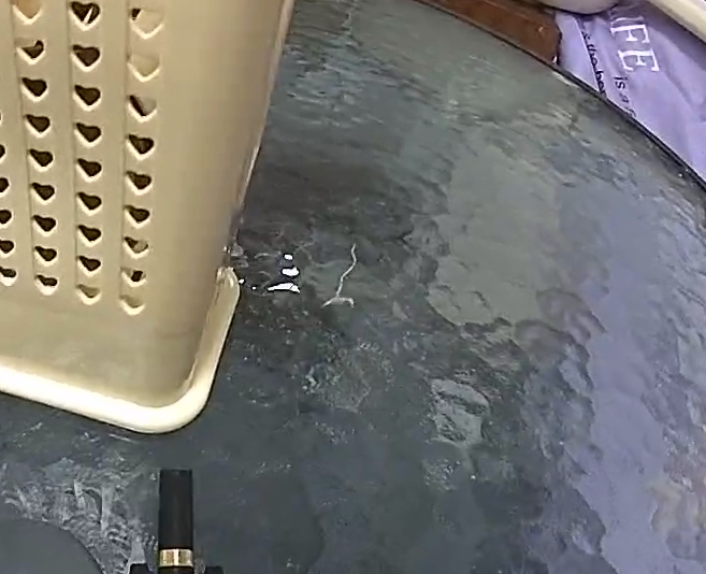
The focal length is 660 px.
Pixel (104, 106) is at a depth of 9.3 centimetres.
Between pixel (601, 158) and pixel (13, 420), the lens is nearest to pixel (13, 420).
From the viewpoint of this photo, pixel (680, 110) is 56.6 centimetres away.
